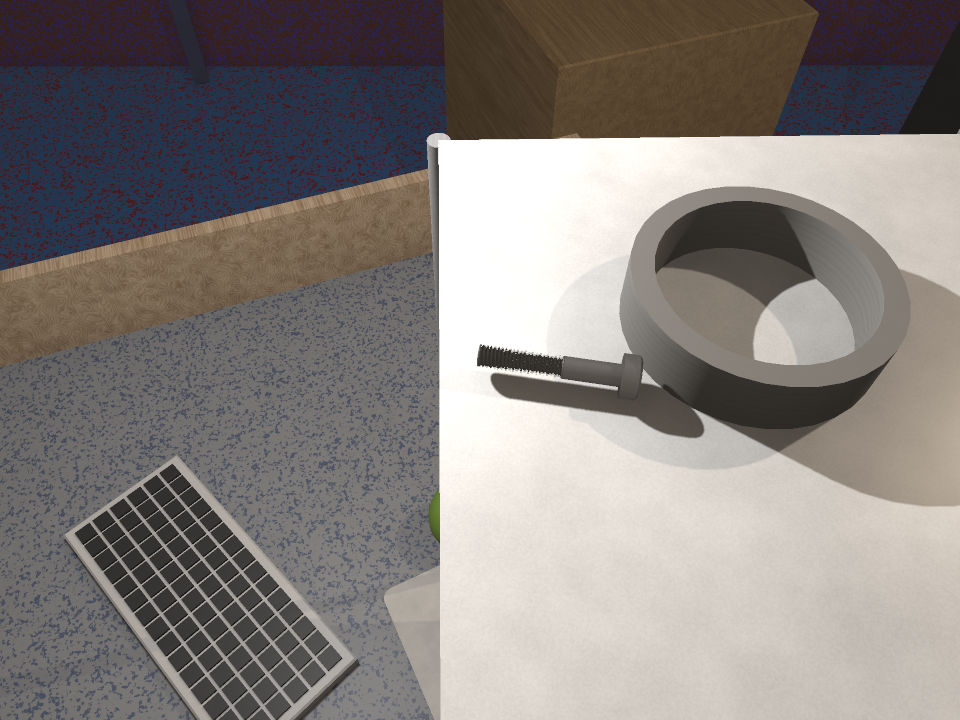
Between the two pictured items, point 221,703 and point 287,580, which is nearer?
point 221,703

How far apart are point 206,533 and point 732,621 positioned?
2.137 feet

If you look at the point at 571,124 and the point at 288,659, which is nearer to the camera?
the point at 288,659

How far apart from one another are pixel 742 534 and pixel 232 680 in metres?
0.581

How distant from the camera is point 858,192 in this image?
318 millimetres

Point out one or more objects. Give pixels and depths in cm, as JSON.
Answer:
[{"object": "bolt", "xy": [571, 368], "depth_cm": 24.7}]

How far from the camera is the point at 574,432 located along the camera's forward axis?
0.245 meters

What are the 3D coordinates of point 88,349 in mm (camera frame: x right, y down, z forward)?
(-473, -13, 908)

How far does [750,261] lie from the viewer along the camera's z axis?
0.960 ft

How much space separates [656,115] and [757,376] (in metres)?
1.461

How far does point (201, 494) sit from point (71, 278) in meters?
0.288

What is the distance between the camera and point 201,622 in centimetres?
69.6

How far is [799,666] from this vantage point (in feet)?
0.659

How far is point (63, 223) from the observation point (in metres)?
2.208

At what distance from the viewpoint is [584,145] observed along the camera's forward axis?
1.100 ft

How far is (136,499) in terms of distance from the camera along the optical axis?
77.0 centimetres

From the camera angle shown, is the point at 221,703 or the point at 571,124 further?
the point at 571,124

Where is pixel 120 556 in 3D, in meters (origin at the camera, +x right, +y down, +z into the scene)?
(-0.351, 0.192, 0.734)
